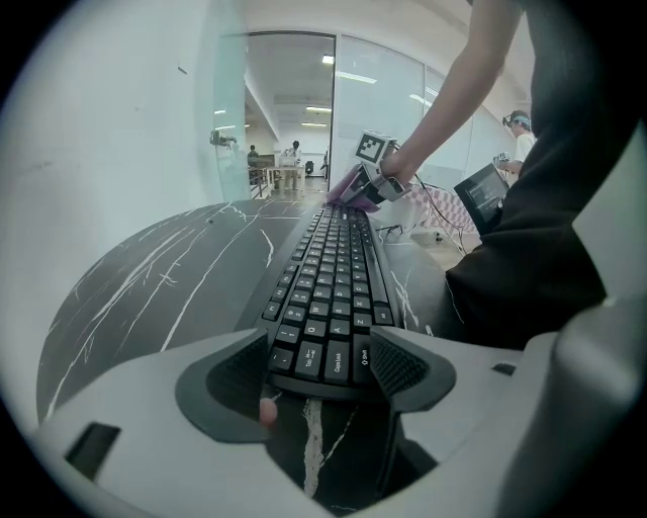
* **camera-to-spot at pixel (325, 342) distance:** 10.3 centimetres
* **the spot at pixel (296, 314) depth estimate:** 11.8 centimetres
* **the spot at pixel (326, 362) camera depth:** 8.9 centimetres
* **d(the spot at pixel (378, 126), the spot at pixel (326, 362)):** 207.4 centimetres
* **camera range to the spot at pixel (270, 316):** 11.6 centimetres
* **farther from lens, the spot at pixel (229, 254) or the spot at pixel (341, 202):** the spot at pixel (341, 202)
